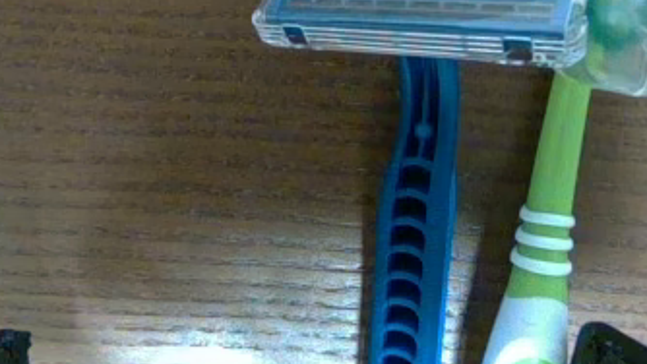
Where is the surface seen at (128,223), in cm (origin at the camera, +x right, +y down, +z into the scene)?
(-3.3, 0.7, 10.5)

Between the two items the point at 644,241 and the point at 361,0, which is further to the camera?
the point at 644,241

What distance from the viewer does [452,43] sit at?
0.258 ft

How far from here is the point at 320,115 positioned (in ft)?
0.330

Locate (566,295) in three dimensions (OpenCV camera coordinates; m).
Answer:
(0.040, 0.018, 0.107)

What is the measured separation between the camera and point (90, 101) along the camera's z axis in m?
0.098

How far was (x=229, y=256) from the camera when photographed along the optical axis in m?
0.107

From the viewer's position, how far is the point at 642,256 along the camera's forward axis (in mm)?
109

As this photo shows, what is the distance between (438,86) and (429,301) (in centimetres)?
3.5

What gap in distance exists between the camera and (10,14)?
0.308 feet

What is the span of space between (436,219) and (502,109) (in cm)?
2.1

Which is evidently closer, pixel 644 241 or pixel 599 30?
pixel 599 30

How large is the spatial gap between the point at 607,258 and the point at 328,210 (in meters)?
0.048

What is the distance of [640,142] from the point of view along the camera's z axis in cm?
10.4

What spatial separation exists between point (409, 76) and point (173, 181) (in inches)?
1.64

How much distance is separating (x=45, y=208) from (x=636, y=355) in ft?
0.294

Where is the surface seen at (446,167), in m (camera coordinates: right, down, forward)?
(0.019, -0.002, 0.099)

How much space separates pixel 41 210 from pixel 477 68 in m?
0.075

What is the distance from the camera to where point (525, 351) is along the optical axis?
105 mm

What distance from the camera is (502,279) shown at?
0.360 feet
